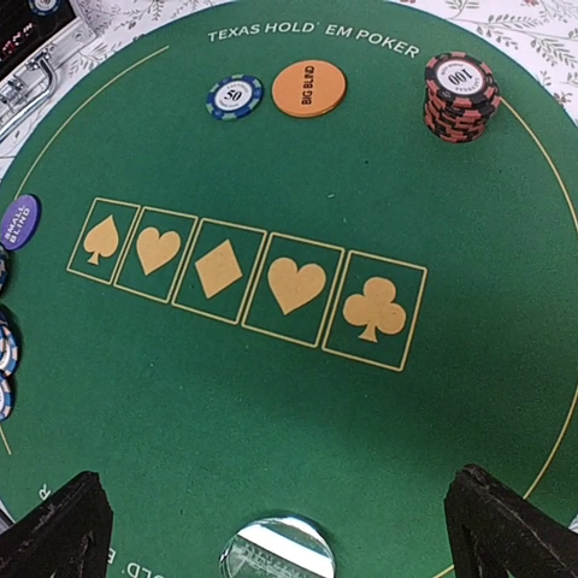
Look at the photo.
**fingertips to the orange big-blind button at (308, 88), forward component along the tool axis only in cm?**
Still 21.6 cm.

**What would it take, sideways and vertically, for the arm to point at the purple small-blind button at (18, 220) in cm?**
Translate 20.3 cm left and 1.5 cm up.

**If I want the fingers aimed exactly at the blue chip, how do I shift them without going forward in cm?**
2.8 cm left and 9.4 cm up to line up with the blue chip.

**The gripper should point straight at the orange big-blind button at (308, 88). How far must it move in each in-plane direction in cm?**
That's 2.3 cm right and 9.9 cm up.

